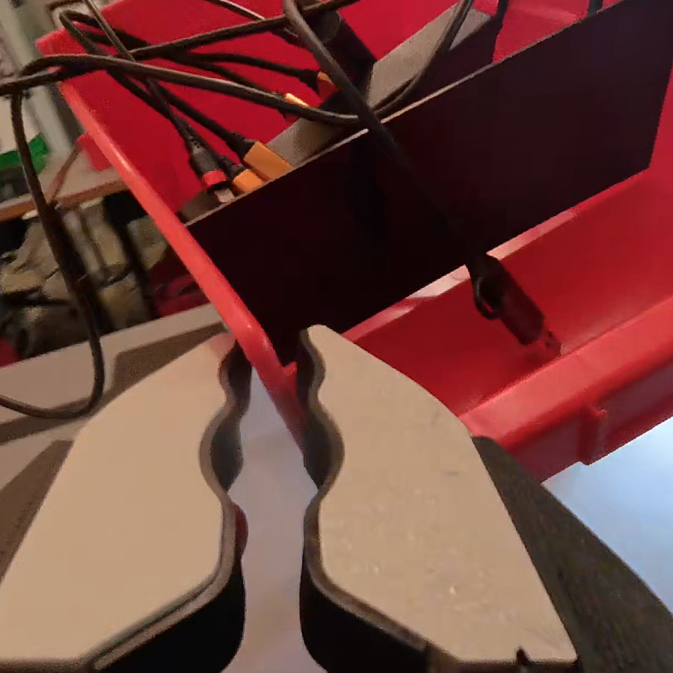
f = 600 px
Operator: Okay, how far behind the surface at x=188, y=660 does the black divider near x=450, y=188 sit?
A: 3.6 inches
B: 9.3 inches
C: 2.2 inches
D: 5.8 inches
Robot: D
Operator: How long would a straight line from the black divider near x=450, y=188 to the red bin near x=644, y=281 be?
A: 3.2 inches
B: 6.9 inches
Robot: A
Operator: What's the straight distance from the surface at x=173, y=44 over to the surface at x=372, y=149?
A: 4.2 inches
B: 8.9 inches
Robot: A
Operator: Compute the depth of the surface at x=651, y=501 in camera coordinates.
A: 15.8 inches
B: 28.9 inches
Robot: A
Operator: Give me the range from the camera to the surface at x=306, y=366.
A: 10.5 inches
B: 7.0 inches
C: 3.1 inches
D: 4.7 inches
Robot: D
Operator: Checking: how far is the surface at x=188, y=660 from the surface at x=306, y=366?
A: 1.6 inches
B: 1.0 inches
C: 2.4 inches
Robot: C
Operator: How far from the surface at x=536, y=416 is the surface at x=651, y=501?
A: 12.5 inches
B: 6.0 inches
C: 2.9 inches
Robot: A
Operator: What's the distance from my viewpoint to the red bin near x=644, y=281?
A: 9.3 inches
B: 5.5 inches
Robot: A
